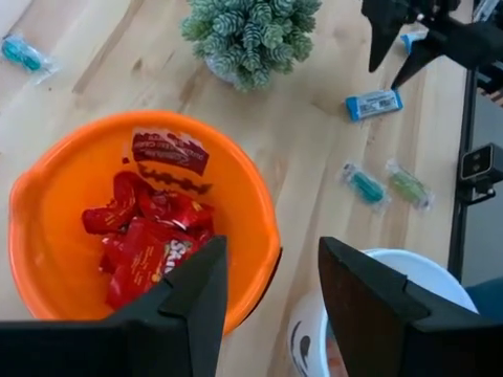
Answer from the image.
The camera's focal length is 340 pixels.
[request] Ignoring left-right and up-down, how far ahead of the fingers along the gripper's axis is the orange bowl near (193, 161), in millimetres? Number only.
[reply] 175
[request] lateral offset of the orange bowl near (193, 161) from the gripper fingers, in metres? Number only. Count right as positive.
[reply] -0.053
